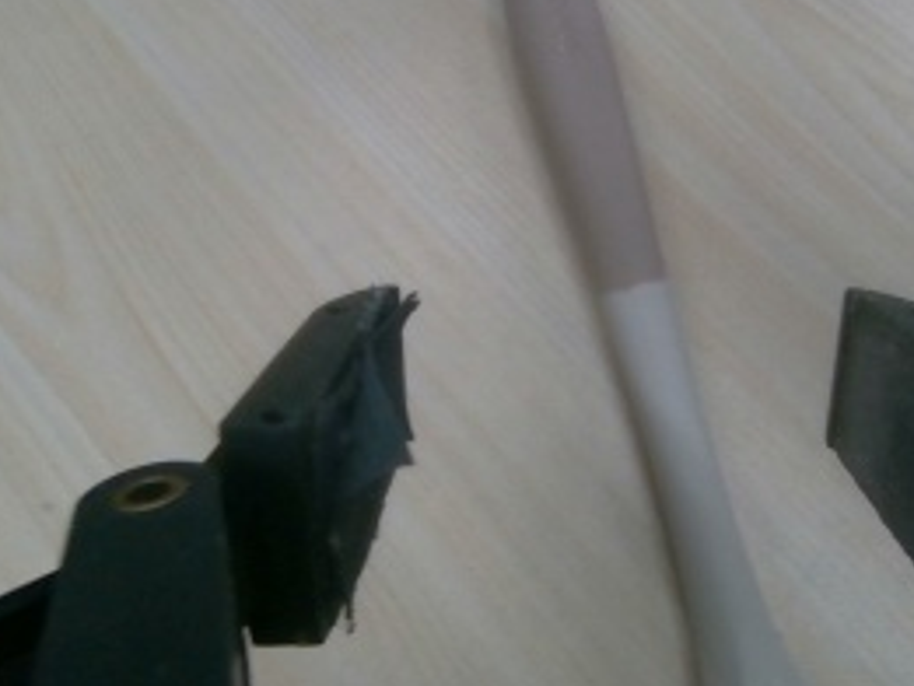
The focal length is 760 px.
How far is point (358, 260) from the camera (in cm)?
18.0
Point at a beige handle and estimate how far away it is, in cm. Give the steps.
Location: (569, 68)
Edges: (535, 110), (619, 86)
Size in the image = √((619 - 535)² + (110 - 86)²) = 87 px
True size ≈ 2.3 cm
Depth = focal length × true size / size in the image = 760 × 2.3 / 87 = 20.1 cm
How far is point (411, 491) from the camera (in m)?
0.159
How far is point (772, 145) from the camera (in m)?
0.198
